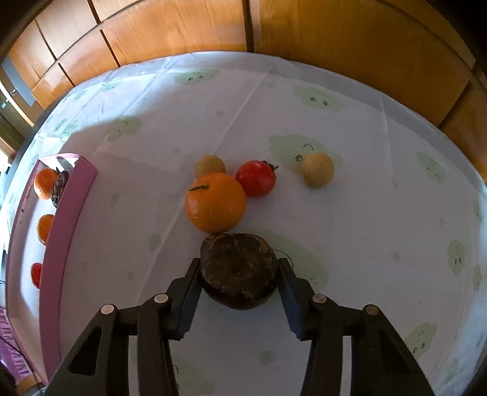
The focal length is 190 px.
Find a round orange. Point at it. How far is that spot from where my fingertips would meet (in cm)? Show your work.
Where the fingertips would meet: pixel (241, 264), depth: about 12.9 cm
Round orange: pixel (215, 202), depth: about 10.7 cm
Ahead = object depth - fingertip depth = 10.7 - 12.9 = -2.2 cm
Right of the fingertips: about -1.5 cm
Down from the fingertips: about -4.3 cm
Distance = sqrt(ahead^2 + right^2 + down^2) = sqrt((-2.2)^2 + (-1.5)^2 + (-4.3)^2) = 5.1 cm
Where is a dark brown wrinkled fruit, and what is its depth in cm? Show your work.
Location: (238, 270)
Opposite edges: (200, 271), (278, 271)
Apparent span = 278 - 200 = 78 px
True span: about 4.3 cm
Distance from the camera = focal length * true span / apparent span = 190 * 4.3 / 78 = 10.5 cm
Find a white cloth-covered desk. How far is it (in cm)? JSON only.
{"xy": [365, 213], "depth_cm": 12.9}
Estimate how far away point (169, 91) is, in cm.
19.8
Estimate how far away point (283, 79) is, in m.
0.191
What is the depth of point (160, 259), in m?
0.127
